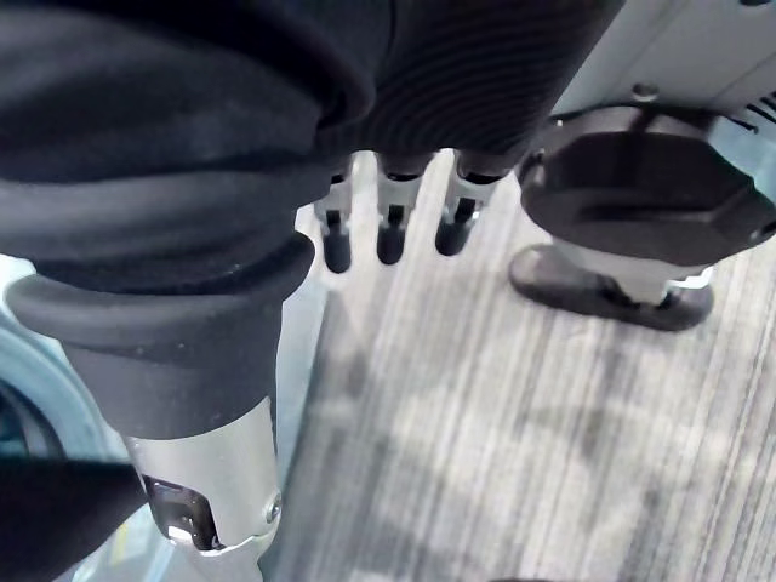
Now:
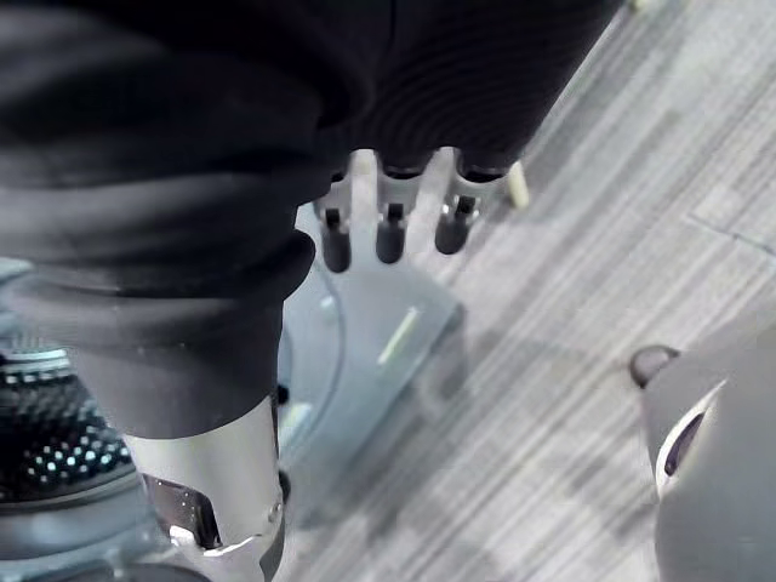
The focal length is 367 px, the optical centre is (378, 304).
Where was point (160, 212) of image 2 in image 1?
on the gripper
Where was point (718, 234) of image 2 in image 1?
hidden
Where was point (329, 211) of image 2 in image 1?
on the gripper
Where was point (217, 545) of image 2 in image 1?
on the gripper
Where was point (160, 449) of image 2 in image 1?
on the gripper
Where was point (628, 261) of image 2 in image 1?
hidden
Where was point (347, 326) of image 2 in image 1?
hidden
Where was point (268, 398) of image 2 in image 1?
on the gripper
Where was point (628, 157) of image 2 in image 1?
hidden
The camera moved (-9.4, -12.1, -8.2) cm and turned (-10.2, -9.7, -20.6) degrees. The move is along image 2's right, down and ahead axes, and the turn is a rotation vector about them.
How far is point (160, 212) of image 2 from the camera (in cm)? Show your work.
Match in image 1: it moves with the camera, so can't triangulate
Depth by eye ≈ 4.5 cm
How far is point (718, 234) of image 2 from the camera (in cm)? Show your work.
Match in image 1: hidden, so can't triangulate
Depth by eye ≈ 47.2 cm
